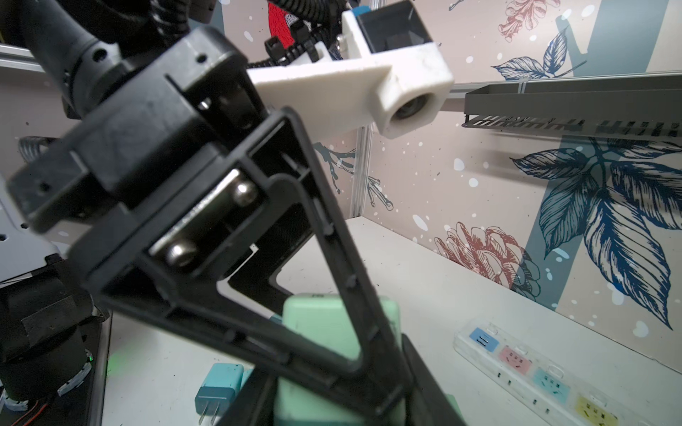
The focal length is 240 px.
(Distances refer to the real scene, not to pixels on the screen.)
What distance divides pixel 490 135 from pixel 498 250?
276 mm

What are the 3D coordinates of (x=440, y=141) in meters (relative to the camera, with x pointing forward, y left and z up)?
(0.703, -0.296, 0.188)

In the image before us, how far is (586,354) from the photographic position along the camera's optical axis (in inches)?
15.98

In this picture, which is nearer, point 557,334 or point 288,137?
point 288,137

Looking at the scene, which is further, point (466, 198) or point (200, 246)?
point (466, 198)

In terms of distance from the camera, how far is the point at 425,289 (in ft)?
1.757

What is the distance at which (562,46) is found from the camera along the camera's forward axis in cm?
48.4

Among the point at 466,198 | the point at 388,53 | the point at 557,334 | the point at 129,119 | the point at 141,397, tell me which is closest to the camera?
the point at 129,119

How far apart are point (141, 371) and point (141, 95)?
0.406 m

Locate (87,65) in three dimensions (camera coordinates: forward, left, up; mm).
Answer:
(88, 94, 50)

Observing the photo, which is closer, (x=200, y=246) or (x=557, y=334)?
(x=200, y=246)

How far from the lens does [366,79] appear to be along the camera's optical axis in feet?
0.355

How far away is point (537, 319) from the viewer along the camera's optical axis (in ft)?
1.563

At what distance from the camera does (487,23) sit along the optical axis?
0.578 m

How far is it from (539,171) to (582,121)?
19.5cm

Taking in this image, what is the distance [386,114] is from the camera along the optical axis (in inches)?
4.63

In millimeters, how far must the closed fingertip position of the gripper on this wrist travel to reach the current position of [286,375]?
35

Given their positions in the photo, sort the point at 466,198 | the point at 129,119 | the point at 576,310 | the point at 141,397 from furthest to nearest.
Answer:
the point at 466,198
the point at 576,310
the point at 141,397
the point at 129,119

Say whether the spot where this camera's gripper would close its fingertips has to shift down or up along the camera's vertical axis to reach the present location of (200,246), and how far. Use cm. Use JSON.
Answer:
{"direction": "up", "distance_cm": 4.1}

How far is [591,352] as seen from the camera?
16.19 inches

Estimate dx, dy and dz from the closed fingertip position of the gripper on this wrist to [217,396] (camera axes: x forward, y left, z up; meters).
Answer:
(0.177, 0.139, -0.148)

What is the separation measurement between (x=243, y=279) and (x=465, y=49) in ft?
2.474

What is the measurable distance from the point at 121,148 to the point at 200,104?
0.83 inches

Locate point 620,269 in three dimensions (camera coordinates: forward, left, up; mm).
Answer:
(458, -538, -109)

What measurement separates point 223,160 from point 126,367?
1.388 feet

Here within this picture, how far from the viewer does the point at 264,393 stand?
68 mm

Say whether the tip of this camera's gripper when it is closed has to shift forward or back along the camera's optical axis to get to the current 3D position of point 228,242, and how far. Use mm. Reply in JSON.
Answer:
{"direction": "back", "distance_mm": 29}
